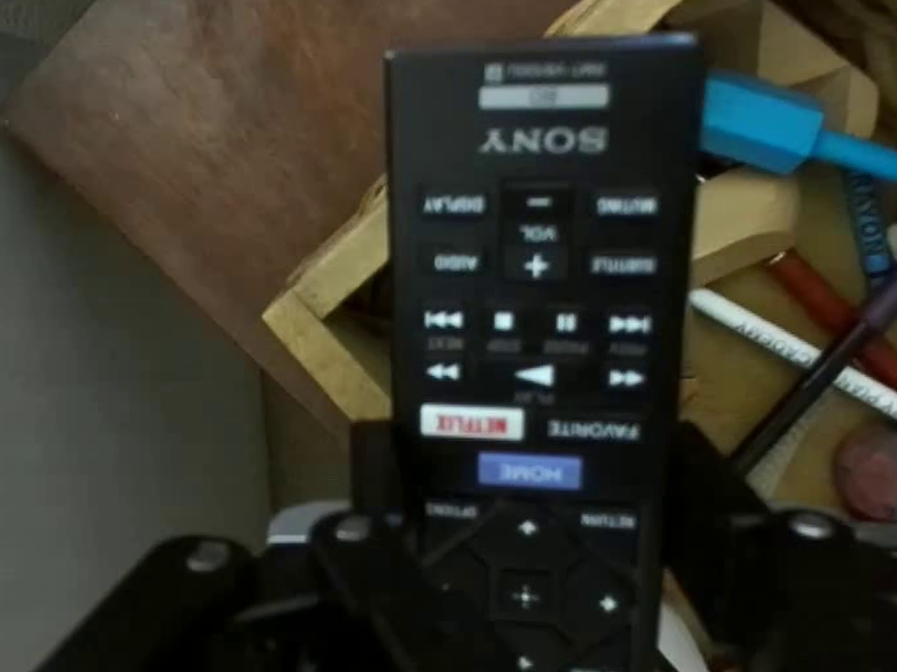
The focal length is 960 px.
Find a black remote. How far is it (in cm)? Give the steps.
Pixel: (542, 129)
Opposite edges: (393, 358), (679, 358)
Size in the image = 679 - 393 = 286 px
Actual size ~ 4.3 cm
Depth = focal length * actual size / size in the image = 960 * 4.3 / 286 = 14.4 cm
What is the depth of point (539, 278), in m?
0.142
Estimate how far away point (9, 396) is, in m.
0.364
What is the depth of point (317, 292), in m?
0.231
